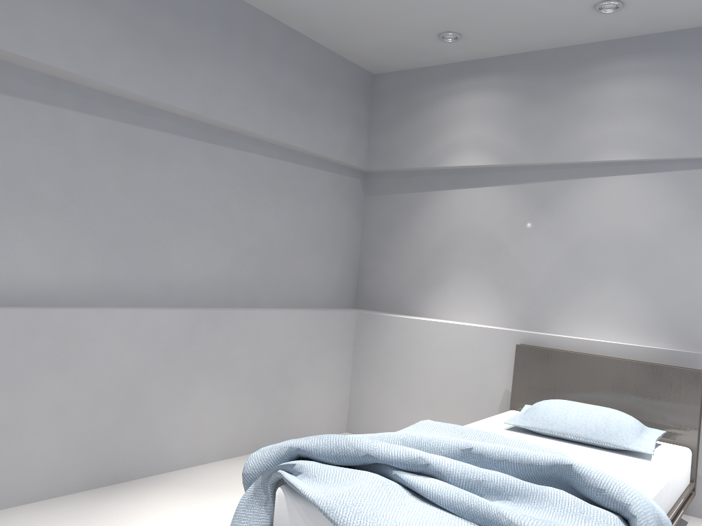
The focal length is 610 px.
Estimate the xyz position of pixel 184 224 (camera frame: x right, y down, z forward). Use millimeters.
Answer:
(-968, -221, 3527)

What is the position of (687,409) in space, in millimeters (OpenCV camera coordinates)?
(1781, 779, 3221)

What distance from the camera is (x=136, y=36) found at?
3056mm

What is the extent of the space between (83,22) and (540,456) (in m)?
2.72

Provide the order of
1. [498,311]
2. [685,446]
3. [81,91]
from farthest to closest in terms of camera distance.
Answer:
[498,311], [685,446], [81,91]

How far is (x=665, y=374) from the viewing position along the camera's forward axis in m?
3.30

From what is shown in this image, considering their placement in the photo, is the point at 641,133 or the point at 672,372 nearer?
the point at 672,372

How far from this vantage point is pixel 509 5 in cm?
340

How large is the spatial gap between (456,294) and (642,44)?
196 centimetres

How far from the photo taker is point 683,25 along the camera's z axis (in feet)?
11.4

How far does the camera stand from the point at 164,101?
3.21 meters

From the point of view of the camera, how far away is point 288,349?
401 cm

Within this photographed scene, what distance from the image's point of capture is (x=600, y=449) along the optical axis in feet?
9.75

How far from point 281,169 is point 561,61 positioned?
77.1 inches

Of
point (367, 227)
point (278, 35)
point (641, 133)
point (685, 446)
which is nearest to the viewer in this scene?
point (685, 446)

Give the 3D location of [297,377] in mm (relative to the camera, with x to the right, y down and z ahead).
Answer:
(-362, 767, 4085)

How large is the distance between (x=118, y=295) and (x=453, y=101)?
2624 millimetres

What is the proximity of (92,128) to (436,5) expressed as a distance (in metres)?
2.00

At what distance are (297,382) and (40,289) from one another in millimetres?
1775

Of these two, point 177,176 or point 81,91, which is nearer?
point 81,91

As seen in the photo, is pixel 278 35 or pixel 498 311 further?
pixel 498 311

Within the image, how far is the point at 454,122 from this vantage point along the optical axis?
4.34 meters

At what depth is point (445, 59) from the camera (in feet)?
14.2
